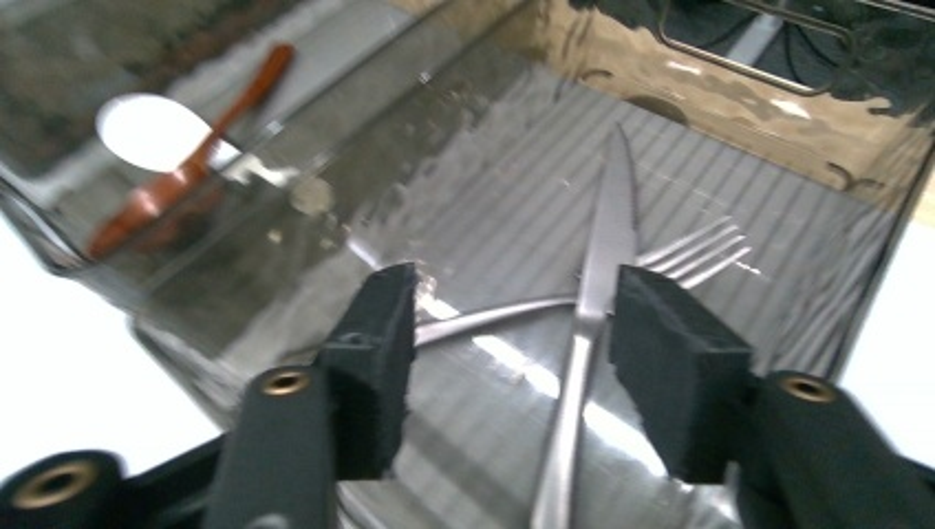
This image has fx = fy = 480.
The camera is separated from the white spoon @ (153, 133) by 25.4 centimetres.
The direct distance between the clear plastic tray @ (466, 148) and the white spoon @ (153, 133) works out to 16.8 centimetres.
